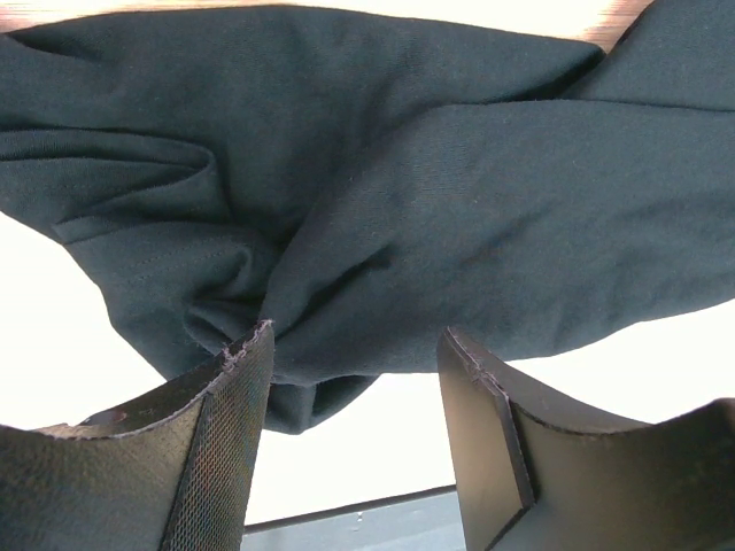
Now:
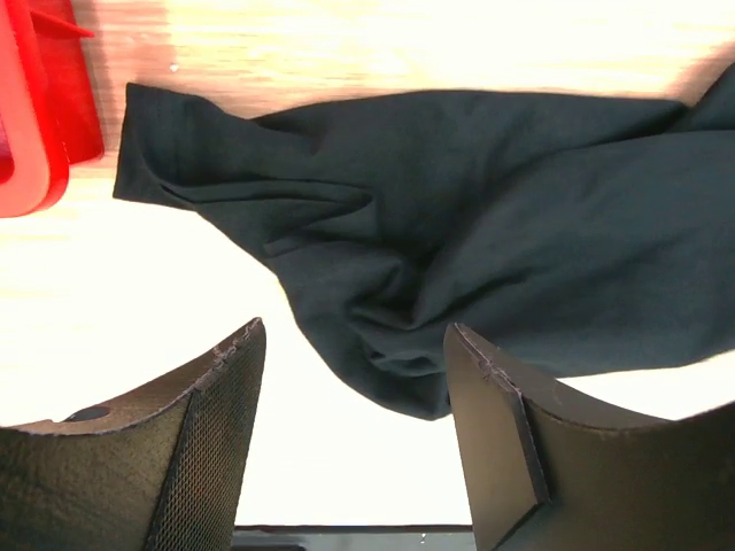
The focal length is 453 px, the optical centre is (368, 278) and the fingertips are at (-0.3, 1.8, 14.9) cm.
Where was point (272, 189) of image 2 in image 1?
[57, 144]
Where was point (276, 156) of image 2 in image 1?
[54, 93]
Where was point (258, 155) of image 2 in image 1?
[26, 90]
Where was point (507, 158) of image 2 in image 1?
[388, 107]
